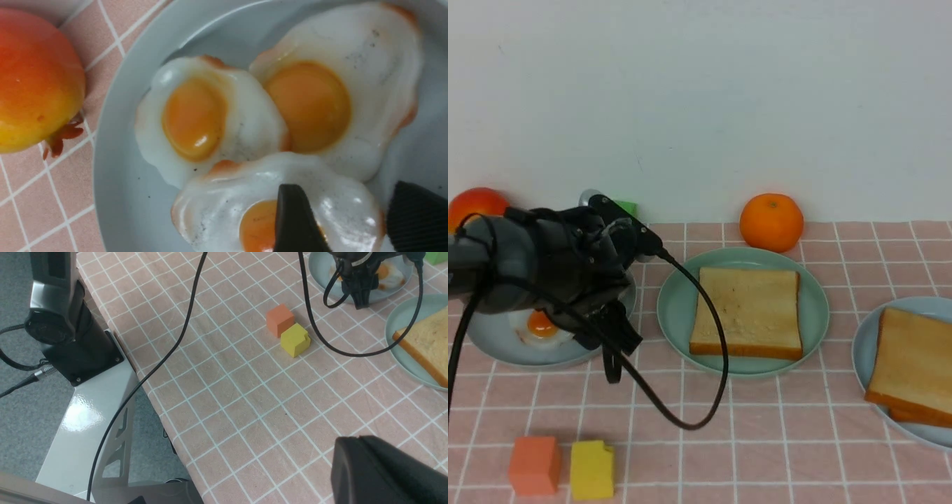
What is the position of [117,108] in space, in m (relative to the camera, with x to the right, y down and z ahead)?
(-0.060, -0.012, 0.176)

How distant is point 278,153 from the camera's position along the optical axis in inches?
5.07

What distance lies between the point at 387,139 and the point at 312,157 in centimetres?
3.2

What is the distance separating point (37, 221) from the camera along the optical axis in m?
0.216

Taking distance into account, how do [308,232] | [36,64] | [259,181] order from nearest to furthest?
[308,232] < [259,181] < [36,64]

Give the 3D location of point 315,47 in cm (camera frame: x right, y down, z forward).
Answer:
(3.9, -3.6, 13.8)

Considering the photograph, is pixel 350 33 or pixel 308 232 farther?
pixel 350 33

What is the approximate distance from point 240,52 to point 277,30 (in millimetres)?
22

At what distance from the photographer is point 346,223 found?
4.69 inches

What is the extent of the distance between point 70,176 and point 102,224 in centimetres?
5.6

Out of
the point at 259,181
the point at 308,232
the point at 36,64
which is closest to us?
the point at 308,232

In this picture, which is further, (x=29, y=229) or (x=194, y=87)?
(x=29, y=229)

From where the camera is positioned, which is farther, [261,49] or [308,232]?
[261,49]

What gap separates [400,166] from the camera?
0.439ft

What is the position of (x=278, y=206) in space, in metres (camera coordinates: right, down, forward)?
(0.019, 0.027, 0.113)

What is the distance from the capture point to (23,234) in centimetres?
22.0

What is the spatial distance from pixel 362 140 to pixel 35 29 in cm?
18.9

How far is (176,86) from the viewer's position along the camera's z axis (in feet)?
0.521

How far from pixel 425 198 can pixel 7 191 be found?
10.19 inches

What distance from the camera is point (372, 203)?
11.9 centimetres

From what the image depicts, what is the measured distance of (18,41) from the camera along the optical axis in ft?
0.574

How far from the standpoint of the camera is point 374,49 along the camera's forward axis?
5.08 inches

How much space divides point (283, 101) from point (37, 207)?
185 millimetres
